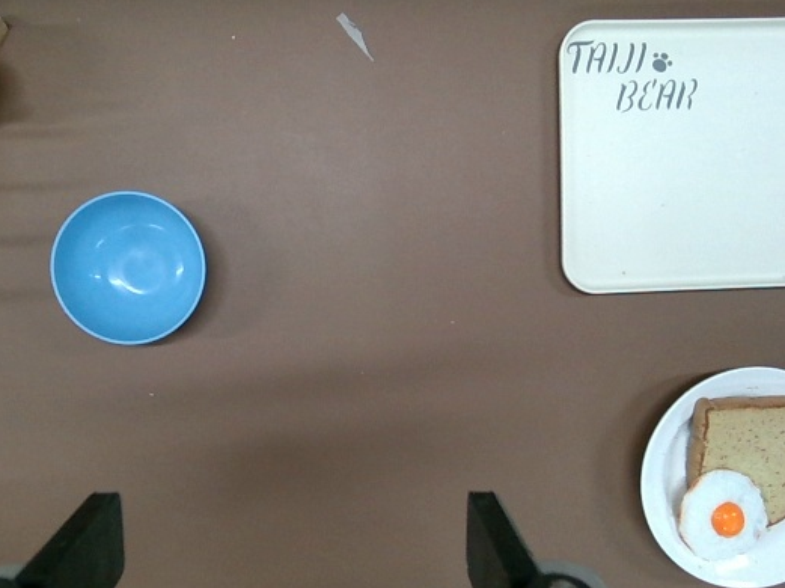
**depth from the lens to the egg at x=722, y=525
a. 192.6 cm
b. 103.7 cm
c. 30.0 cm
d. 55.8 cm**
d

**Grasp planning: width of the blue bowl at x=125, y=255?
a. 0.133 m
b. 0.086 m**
a

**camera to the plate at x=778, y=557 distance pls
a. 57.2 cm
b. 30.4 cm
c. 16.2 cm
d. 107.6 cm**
a

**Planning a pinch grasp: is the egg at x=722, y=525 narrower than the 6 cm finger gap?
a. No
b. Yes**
a

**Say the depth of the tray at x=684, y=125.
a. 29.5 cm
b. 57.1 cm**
b

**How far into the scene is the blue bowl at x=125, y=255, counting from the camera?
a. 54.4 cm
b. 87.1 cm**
a

